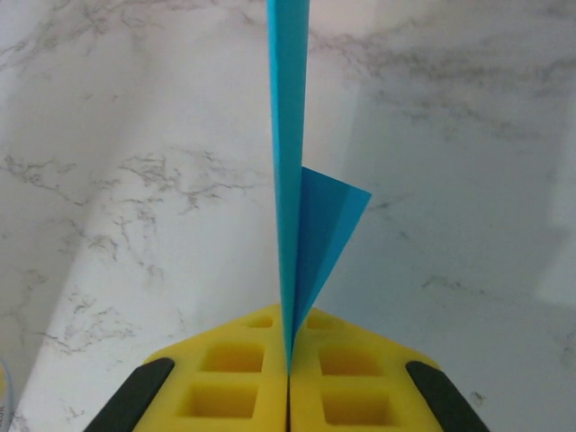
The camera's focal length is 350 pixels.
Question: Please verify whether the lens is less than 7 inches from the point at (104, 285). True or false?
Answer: false

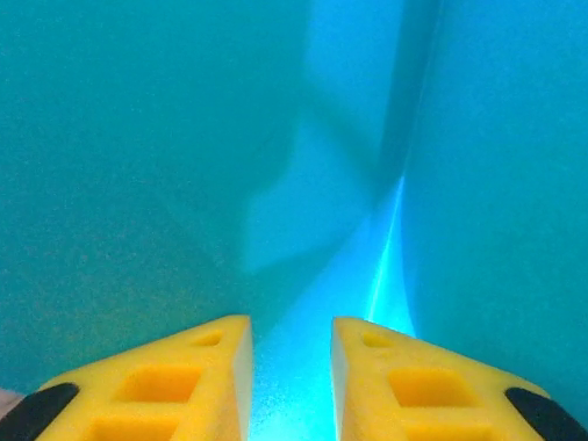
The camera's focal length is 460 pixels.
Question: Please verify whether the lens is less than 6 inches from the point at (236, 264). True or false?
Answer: true

